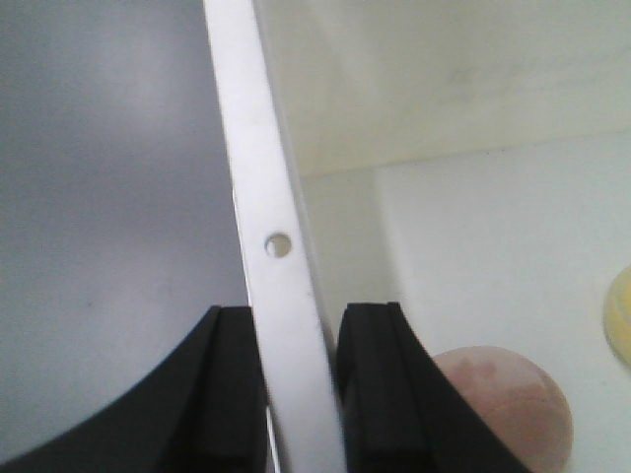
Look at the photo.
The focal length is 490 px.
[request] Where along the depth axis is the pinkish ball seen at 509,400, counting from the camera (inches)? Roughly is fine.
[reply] around 11 inches
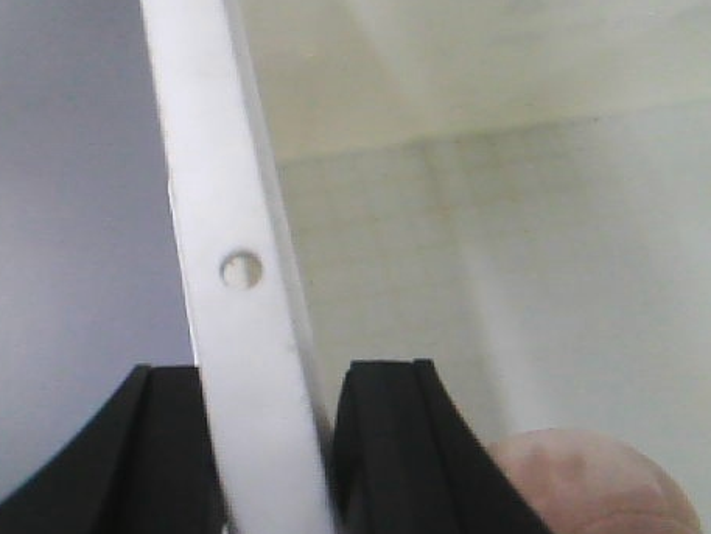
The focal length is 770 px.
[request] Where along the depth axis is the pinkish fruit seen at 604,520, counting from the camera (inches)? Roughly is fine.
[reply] around 11 inches
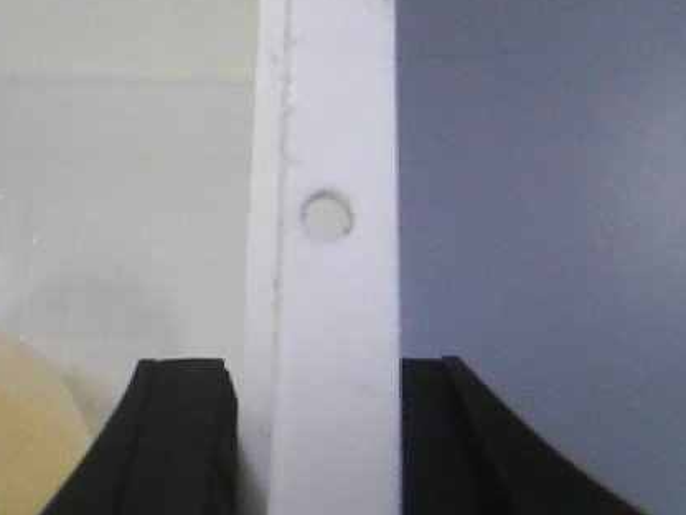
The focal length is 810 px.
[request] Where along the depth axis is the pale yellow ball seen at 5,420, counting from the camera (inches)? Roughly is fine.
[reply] around 11 inches
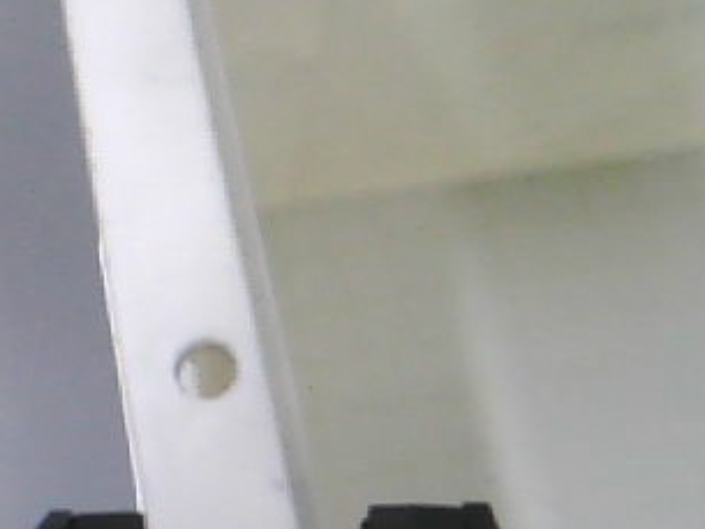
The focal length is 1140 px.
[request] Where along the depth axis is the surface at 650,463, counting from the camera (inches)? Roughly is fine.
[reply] around 13 inches
